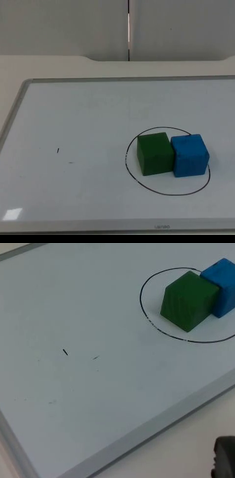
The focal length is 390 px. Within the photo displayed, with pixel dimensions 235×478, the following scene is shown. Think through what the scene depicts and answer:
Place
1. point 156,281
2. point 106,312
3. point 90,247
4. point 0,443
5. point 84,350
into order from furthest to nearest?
1. point 90,247
2. point 156,281
3. point 106,312
4. point 84,350
5. point 0,443

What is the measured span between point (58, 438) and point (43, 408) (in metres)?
0.042

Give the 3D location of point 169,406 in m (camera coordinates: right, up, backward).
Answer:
(0.059, -0.052, -0.450)

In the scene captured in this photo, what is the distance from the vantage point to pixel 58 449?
1.340 ft

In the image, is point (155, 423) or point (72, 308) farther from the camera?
point (72, 308)

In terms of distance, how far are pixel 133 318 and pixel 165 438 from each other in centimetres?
18.3

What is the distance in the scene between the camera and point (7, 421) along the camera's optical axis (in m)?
0.426

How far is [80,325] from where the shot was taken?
0.525m

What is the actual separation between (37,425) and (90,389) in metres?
0.076

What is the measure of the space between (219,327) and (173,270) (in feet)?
0.425

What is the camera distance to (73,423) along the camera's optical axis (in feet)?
1.407

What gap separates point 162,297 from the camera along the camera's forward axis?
56.6 centimetres

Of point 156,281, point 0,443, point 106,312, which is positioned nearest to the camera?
point 0,443

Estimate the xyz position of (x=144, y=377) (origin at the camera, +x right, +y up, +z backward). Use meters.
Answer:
(0.033, -0.021, -0.474)

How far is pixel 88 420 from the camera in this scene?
432 mm

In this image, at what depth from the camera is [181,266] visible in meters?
0.614

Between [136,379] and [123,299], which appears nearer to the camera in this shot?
[136,379]

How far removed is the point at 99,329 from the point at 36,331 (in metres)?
0.085

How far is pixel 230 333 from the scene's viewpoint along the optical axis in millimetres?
526

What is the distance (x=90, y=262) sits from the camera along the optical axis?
0.615 meters

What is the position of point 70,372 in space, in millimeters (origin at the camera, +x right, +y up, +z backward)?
(-57, -15, -473)

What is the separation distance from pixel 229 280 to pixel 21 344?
0.281 metres
